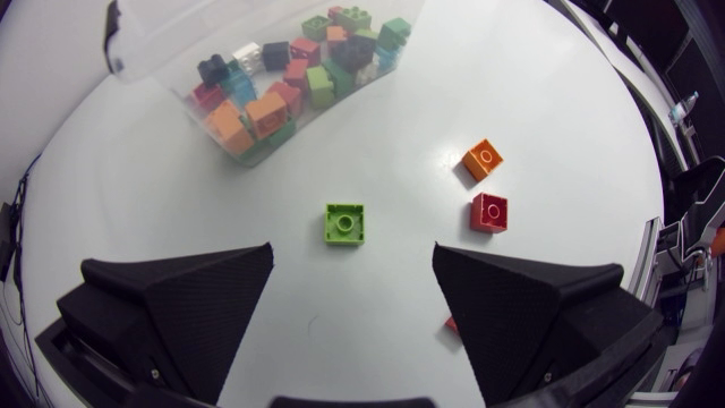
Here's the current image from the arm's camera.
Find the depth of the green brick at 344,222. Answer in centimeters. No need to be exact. Around 21 cm.
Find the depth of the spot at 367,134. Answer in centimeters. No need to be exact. Around 26 cm.
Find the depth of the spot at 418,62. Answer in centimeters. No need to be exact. Around 31 cm.
